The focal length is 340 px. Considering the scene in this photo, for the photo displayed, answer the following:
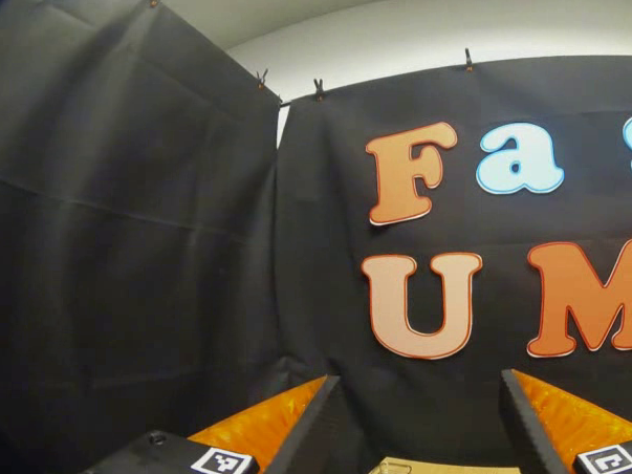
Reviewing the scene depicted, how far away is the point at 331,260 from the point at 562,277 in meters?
0.60

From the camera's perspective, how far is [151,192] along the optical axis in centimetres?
69.4

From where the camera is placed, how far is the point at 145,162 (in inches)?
26.72

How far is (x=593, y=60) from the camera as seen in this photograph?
56.3cm

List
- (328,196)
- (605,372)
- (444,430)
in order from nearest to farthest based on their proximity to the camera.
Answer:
(605,372) → (444,430) → (328,196)

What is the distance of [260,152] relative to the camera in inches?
41.03

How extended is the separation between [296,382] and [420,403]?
0.38 metres

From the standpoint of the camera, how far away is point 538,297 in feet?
1.97

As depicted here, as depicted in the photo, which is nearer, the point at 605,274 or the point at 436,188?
the point at 605,274

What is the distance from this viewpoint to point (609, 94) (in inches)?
20.97

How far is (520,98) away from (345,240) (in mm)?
653

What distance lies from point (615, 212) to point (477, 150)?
0.38 metres

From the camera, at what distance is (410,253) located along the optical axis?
795 mm

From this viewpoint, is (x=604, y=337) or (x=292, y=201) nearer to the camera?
(x=604, y=337)

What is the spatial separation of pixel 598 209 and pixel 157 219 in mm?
986

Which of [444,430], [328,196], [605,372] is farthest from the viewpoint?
[328,196]

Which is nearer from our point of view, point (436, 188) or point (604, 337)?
point (604, 337)

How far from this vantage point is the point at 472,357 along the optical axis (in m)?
0.67

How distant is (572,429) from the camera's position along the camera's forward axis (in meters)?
0.07

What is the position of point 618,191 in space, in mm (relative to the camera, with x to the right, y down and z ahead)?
(653, -113, 507)

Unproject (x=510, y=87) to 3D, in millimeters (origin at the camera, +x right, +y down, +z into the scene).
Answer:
(496, -465, 704)

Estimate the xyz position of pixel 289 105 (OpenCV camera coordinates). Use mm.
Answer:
(-120, -533, 1141)

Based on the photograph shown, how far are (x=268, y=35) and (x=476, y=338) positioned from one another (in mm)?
2647
